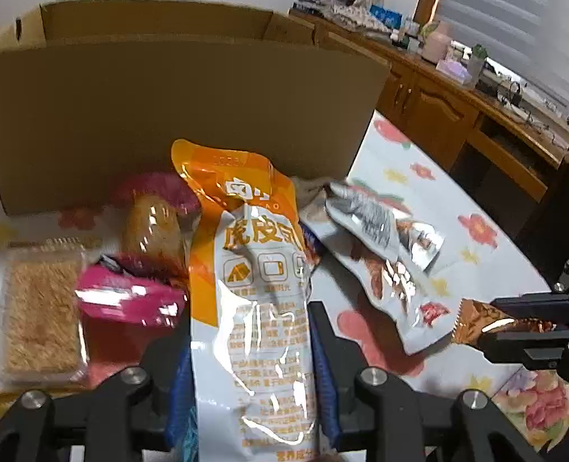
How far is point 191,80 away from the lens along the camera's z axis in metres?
0.19

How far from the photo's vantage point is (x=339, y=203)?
0.24 m

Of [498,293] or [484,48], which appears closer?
[498,293]

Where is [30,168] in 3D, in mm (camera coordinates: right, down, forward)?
(-164, -40, 175)

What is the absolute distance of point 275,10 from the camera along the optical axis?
201.8 centimetres

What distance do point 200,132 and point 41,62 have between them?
0.12 meters

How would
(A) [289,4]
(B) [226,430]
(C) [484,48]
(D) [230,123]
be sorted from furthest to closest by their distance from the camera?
(A) [289,4] > (C) [484,48] > (D) [230,123] > (B) [226,430]

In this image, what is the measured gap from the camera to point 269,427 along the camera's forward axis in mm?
82

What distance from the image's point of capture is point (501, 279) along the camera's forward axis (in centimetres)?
28.6

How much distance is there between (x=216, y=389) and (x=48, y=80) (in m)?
0.18

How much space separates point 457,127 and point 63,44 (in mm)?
1465

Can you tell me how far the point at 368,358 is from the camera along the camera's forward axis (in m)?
0.19

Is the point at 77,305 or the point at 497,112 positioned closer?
the point at 77,305

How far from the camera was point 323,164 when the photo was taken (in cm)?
30.6

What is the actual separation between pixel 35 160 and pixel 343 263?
8.43 inches

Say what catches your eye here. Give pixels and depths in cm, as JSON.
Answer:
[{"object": "cabinet", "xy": [444, 105], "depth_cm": 130.0}, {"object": "bar pack", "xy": [40, 322], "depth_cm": 13.1}, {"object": "cardboard box", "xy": [177, 100], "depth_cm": 19.5}, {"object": "long pouch", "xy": [255, 328], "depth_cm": 10.2}, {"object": "orange packet", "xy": [255, 300], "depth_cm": 10.8}]

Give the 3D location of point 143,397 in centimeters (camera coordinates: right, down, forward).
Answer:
(-3.4, 4.1, 7.2)

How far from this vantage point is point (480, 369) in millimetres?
202
